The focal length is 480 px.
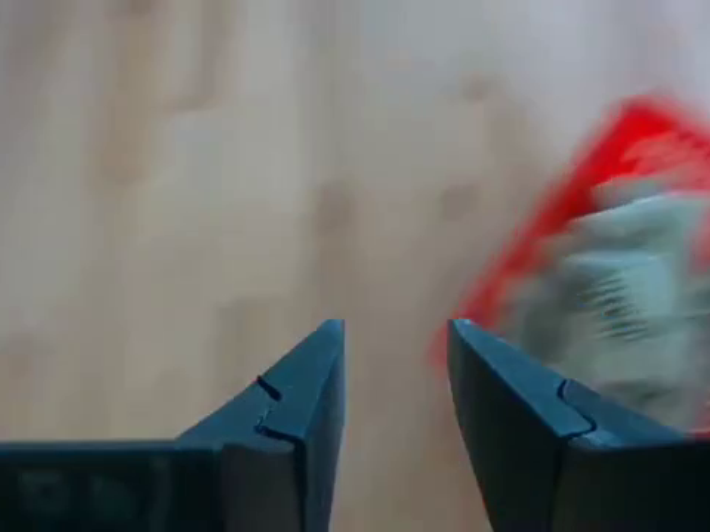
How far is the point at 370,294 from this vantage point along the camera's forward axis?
23.8 centimetres

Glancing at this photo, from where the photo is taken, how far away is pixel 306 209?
10.25 inches

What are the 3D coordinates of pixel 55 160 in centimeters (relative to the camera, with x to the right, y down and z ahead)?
(-17.6, -6.2, 28.3)

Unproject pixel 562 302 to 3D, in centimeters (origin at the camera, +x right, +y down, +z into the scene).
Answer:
(8.5, 1.5, 19.6)

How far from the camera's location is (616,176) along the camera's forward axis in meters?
0.228

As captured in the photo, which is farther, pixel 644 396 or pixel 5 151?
pixel 5 151

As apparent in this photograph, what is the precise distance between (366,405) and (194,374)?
3.23 inches

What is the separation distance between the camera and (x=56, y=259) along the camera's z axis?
0.841ft

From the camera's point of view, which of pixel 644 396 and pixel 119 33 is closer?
pixel 644 396

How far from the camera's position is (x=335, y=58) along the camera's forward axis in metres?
0.305

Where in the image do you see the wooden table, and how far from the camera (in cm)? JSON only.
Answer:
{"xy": [114, 178], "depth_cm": 27.6}

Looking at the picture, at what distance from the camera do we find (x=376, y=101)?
0.946 feet

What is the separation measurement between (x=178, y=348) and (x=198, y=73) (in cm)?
17.9

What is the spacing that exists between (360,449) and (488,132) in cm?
18.5

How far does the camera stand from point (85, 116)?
29.6cm

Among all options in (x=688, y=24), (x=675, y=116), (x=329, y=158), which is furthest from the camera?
(x=688, y=24)

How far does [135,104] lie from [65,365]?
6.39 inches

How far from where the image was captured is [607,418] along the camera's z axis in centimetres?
6.4
